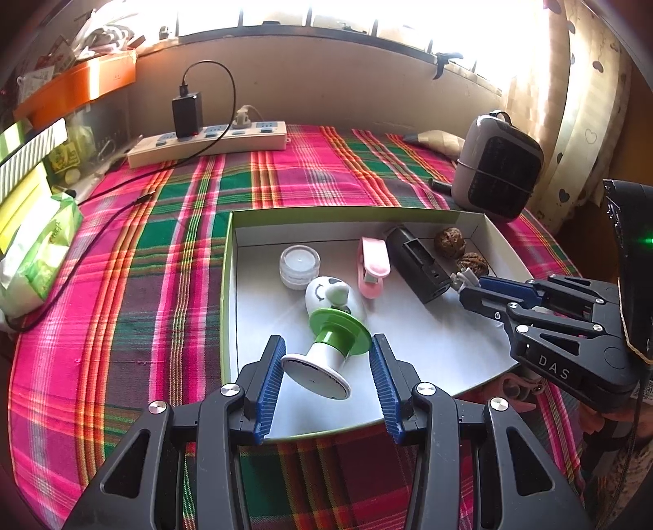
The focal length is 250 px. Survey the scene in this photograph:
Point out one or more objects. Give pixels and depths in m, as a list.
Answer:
- green disc collar (326, 326): 0.114 m

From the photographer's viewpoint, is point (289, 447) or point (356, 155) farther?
point (356, 155)

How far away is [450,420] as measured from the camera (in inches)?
2.37

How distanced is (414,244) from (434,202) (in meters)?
0.137

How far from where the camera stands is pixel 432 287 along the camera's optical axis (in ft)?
0.548

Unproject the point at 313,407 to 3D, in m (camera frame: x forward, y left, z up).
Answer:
(0.123, 0.007, -0.070)

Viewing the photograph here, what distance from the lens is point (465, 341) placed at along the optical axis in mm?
160

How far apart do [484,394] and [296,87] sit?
0.572 metres

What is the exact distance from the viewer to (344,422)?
119 mm

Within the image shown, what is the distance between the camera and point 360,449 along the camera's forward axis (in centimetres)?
11.1

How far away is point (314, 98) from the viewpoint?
0.433 meters

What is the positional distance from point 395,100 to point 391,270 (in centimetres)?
48.3

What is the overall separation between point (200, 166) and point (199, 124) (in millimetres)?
88

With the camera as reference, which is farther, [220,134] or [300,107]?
[300,107]

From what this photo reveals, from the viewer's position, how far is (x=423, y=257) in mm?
181

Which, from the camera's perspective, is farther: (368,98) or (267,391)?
(368,98)

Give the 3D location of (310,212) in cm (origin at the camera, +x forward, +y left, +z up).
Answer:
(18.1, 1.1, 4.8)

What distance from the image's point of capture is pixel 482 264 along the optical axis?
0.184 metres
